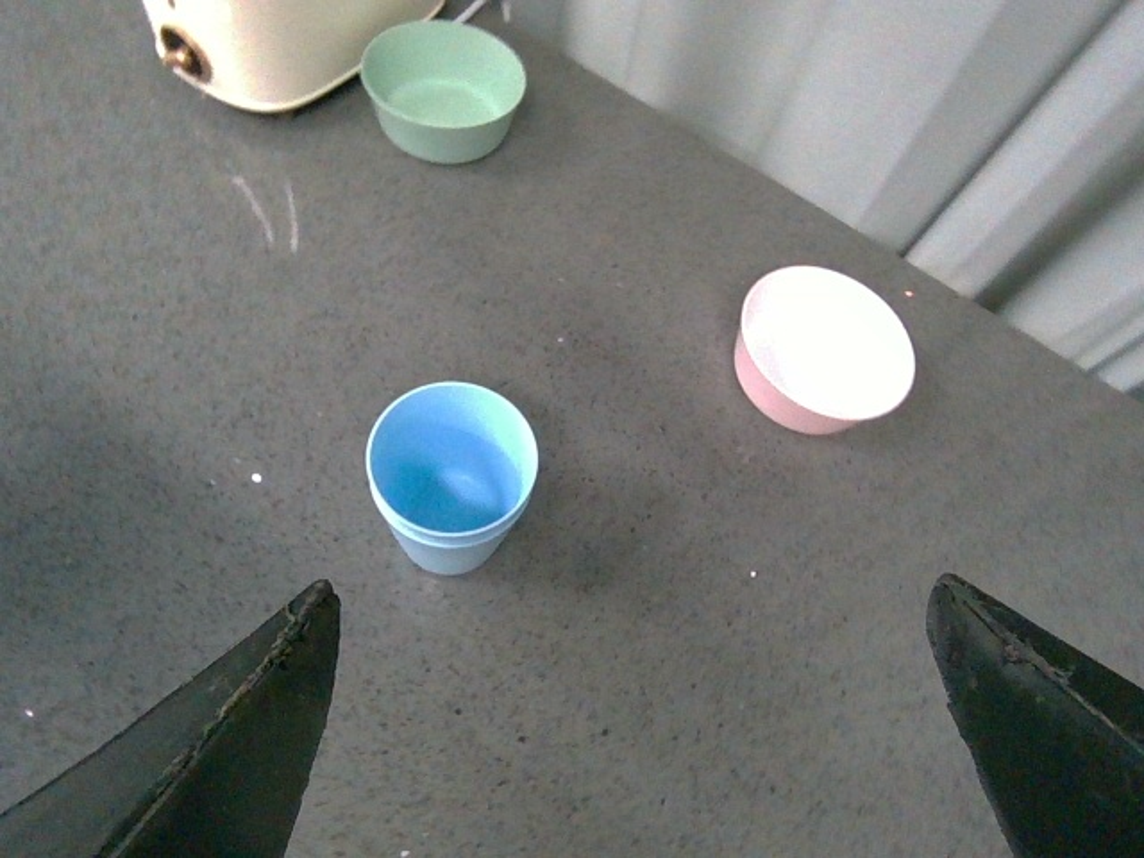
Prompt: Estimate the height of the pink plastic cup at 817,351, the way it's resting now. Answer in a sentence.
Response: I'd say 1.7 inches.

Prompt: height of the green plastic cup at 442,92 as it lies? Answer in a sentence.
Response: Its top is 1.7 inches up.

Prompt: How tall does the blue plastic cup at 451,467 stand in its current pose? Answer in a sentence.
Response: Its top is 3.8 inches up.

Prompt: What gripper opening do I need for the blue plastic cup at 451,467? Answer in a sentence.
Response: I'd put it at 3.0 inches.

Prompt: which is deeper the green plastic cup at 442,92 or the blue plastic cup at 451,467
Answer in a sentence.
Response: That's the green plastic cup.

